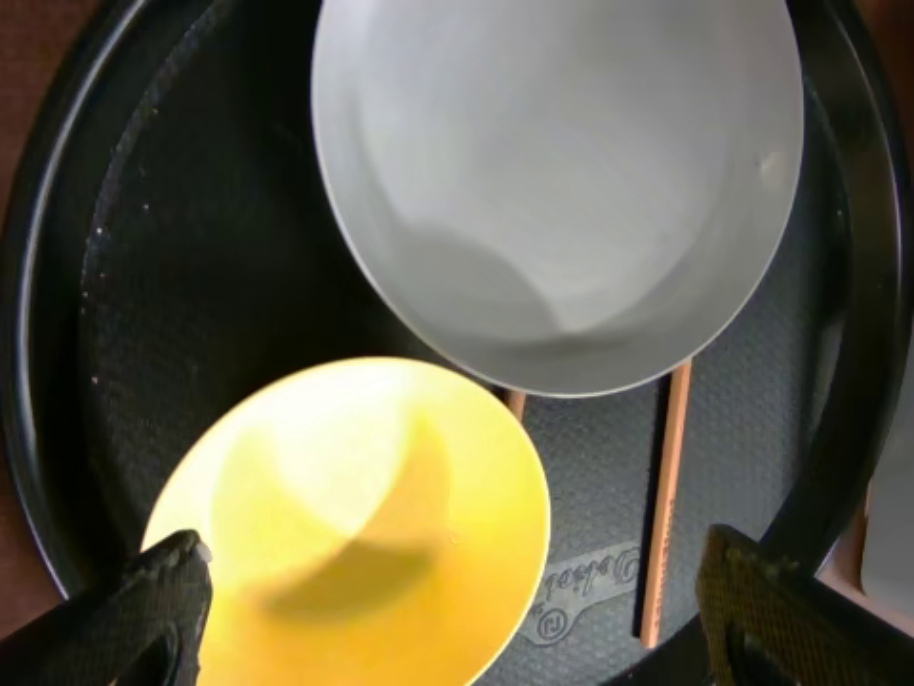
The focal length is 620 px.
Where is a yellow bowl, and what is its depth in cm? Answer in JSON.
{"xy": [357, 488], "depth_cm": 21.7}
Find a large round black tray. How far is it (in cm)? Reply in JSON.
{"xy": [183, 288], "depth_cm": 19.2}
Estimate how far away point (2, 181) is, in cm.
17.3
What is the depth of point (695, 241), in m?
0.250
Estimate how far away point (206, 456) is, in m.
0.169
